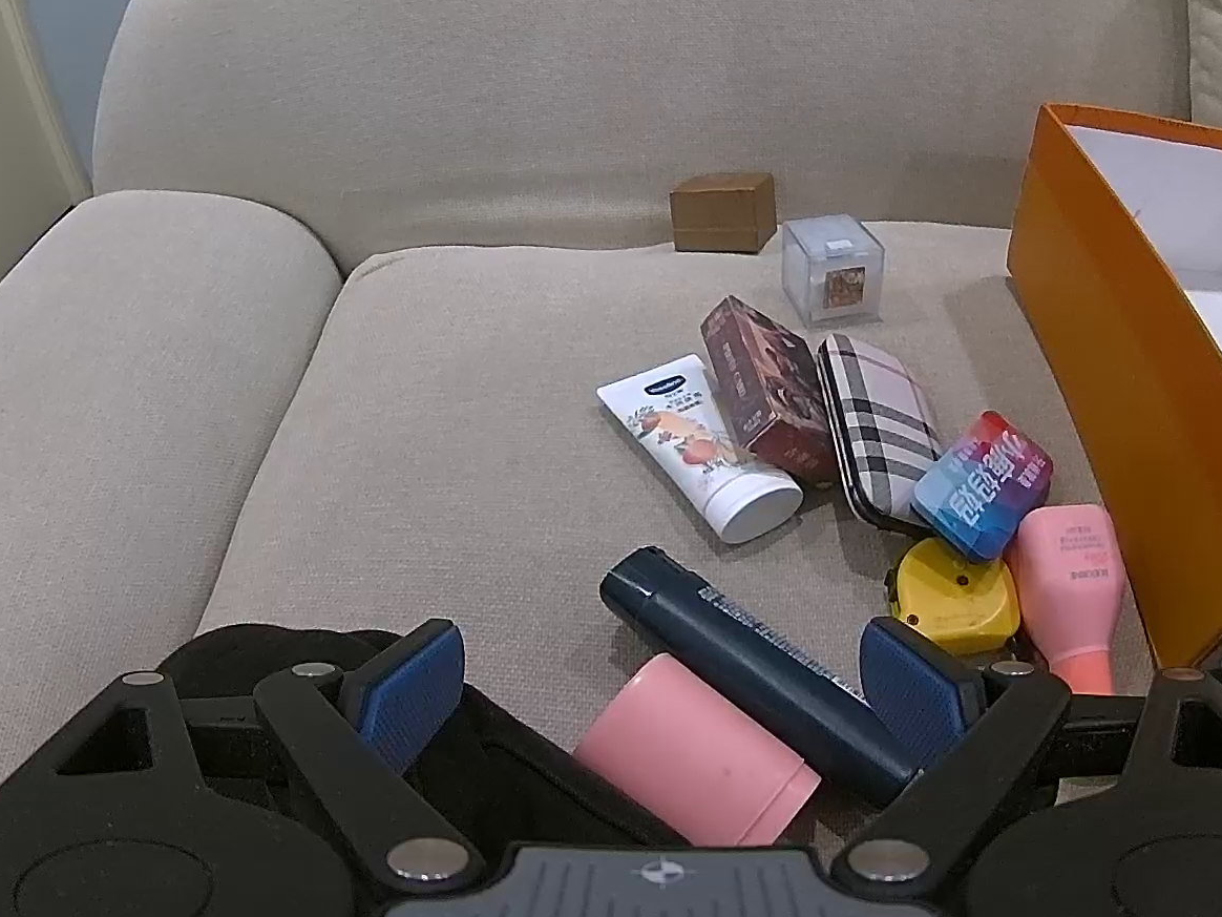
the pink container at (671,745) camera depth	23.1 cm
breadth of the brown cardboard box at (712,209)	7.0 cm
